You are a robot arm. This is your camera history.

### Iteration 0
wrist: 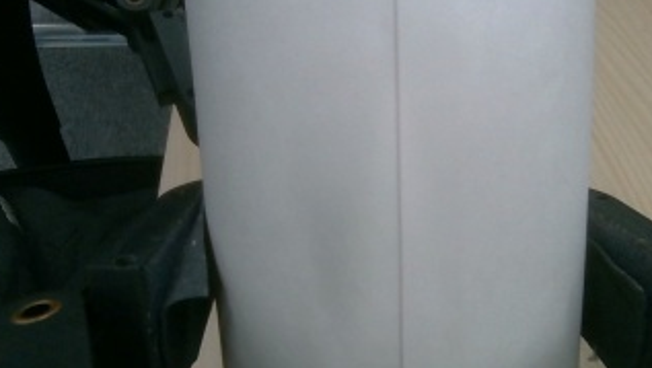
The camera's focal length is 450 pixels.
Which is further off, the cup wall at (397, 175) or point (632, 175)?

Point (632, 175)

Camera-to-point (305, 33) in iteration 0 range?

Roughly 0.059 m

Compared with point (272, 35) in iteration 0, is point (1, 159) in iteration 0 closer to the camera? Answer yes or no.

No


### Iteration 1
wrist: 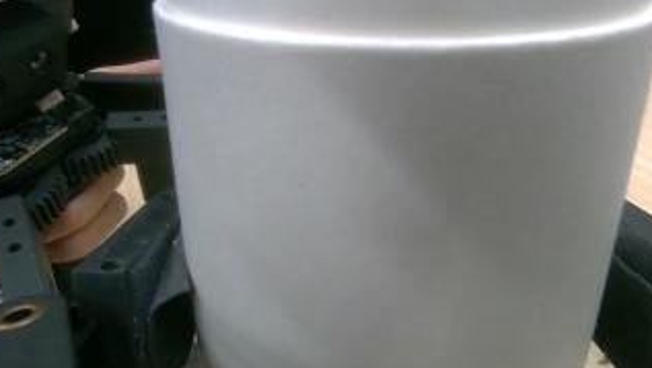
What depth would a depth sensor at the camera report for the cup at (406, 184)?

Roughly 0.046 m

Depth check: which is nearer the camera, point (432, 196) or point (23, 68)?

Point (432, 196)

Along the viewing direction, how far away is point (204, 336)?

Roughly 0.071 m

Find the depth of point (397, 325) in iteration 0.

Roughly 0.065 m

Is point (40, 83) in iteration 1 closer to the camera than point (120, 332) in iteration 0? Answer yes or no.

No

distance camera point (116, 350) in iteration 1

Roughly 0.067 m

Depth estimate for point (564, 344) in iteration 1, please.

Roughly 0.060 m

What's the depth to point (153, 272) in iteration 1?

Roughly 0.071 m

